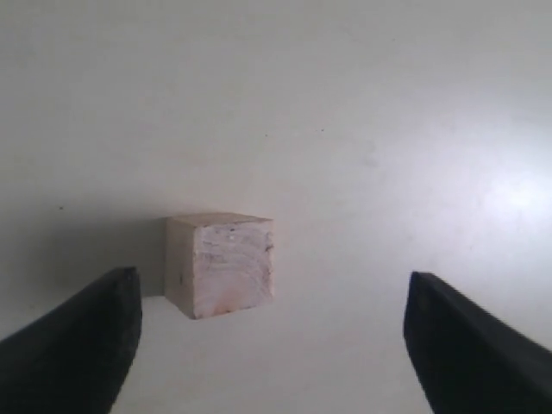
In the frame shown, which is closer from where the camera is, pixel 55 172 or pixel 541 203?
pixel 55 172

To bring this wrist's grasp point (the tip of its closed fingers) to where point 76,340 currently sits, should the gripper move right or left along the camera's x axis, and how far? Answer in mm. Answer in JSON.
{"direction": "left", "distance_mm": 40}

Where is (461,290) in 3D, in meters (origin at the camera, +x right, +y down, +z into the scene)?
(0.145, 0.080, 0.333)

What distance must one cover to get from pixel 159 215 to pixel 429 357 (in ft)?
0.471

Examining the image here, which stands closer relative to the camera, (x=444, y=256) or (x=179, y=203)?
(x=179, y=203)

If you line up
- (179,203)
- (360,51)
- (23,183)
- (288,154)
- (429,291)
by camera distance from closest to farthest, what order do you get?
(429,291), (23,183), (179,203), (288,154), (360,51)

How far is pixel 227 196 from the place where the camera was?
0.747 ft

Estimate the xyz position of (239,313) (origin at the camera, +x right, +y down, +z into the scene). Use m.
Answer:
(-0.019, 0.069, 0.234)

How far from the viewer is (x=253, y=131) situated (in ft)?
0.770

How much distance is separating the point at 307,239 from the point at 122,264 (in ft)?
0.350

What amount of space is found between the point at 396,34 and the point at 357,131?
0.074m

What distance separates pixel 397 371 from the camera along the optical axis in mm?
299

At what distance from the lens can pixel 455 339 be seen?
3.65 inches

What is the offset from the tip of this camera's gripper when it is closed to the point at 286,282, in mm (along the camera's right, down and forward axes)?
(6, 24, 130)

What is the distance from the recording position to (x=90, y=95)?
7.53 inches

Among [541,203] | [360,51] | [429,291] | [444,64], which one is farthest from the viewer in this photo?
[541,203]

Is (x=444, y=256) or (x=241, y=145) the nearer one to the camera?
(x=241, y=145)

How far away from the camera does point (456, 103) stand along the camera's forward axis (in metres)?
0.323

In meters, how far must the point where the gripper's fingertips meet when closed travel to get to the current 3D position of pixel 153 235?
0.108

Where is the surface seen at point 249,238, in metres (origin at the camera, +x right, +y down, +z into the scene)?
(-0.011, 0.023, 0.190)

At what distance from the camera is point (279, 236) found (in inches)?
9.66

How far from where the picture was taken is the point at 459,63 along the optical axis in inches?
12.72

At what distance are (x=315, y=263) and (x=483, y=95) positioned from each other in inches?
7.92

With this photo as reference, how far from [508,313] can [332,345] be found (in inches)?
7.55

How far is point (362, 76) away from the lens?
0.899 ft

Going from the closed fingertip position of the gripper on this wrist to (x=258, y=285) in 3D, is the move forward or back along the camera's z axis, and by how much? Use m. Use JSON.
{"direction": "forward", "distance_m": 0.073}

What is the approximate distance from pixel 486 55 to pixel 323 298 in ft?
0.765
